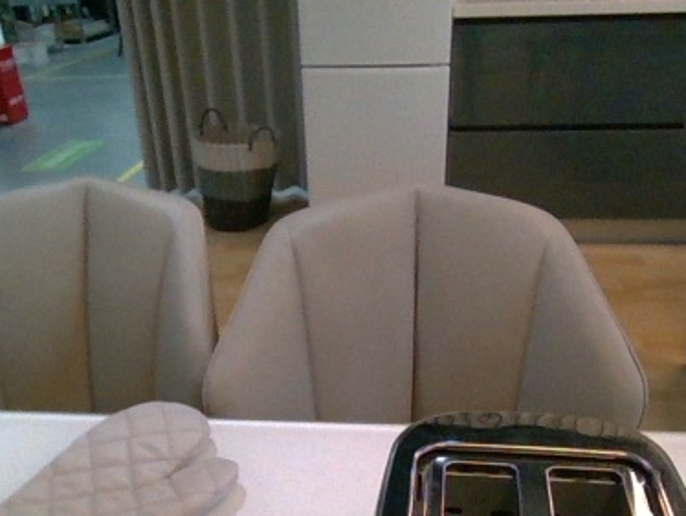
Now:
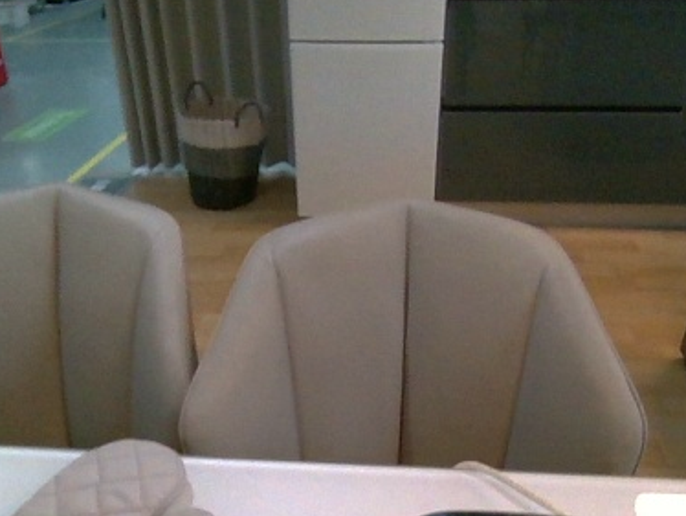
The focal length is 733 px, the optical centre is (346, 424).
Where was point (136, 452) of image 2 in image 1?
[163, 411]
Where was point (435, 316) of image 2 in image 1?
[444, 292]
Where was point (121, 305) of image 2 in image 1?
[147, 287]
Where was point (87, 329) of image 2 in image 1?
[114, 312]
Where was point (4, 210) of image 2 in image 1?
[37, 202]
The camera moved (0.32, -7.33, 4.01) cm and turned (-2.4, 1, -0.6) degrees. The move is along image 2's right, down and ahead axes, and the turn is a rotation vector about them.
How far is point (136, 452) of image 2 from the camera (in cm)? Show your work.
Same point in image 1: (163, 411)
Lens distortion: small
Without the rotation = (163, 411) rotated by (2.4, -1, 0.6) degrees = (149, 378)
Parallax in y = 378 - 452 = -74 px
Pixels from centre = 378 - 424 = -46 px
Depth = (focal length × move down - pixels from centre × move ahead) / parallax = (733 × (-7.33) - (-46) × 4.01) / (-74) = (-5372.89 - (-184.46)) / (-74) = -5188.43 / (-74) = 70.1 cm
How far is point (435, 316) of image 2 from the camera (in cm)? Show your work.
Same point in image 1: (444, 292)
Lens distortion: small
Without the rotation = (444, 292) rotated by (2.4, -1, 0.6) degrees = (433, 261)
Parallax in y = 261 - 316 = -55 px
Pixels from centre = 261 - 424 = -163 px
Depth = (focal length × move down - pixels from centre × move ahead) / parallax = (733 × (-7.33) - (-163) × 4.01) / (-55) = (-5372.89 - (-653.63)) / (-55) = -4719.26 / (-55) = 85.8 cm
